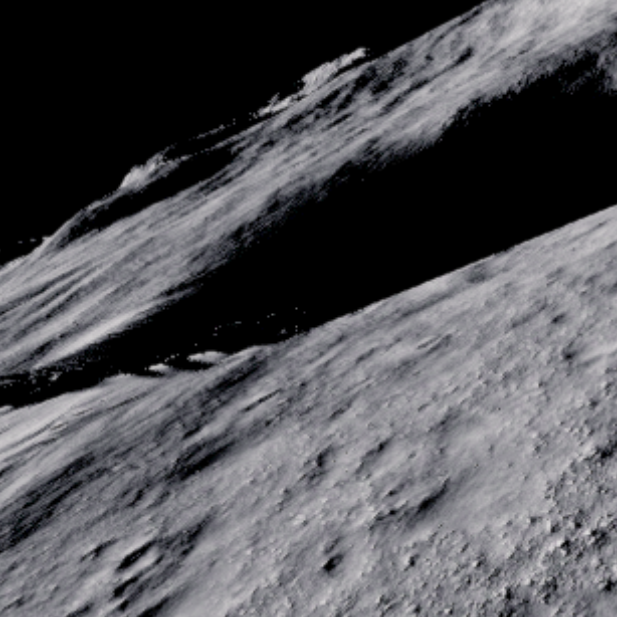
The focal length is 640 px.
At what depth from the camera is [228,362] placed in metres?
18.4

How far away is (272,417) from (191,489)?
216 centimetres

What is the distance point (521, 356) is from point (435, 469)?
2827mm

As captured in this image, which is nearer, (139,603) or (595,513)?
(595,513)

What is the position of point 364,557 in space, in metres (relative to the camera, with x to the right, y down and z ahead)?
(0.66, 2.92, 7.13)

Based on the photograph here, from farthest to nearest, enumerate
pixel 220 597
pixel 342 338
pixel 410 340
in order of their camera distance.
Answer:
pixel 342 338 > pixel 410 340 > pixel 220 597

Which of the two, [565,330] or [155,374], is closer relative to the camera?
[565,330]

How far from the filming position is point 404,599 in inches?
242

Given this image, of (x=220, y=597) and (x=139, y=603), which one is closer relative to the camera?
(x=220, y=597)

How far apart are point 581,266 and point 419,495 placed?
22.0 feet

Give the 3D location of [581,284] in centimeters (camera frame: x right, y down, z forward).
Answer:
(499, -42, 1140)

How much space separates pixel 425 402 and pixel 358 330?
17.6ft

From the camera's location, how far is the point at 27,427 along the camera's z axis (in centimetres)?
2281

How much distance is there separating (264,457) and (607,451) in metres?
6.06

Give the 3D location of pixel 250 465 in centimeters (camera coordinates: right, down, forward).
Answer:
(-98, 274, 1104)

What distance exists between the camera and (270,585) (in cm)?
753

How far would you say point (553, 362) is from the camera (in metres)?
9.23

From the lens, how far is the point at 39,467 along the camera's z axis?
1707cm

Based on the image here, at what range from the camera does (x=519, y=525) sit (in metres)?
6.33

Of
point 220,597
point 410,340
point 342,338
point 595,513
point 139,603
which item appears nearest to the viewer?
point 595,513

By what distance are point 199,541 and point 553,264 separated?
881 centimetres

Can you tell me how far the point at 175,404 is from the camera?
16471 millimetres

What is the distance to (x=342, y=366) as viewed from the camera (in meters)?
13.3
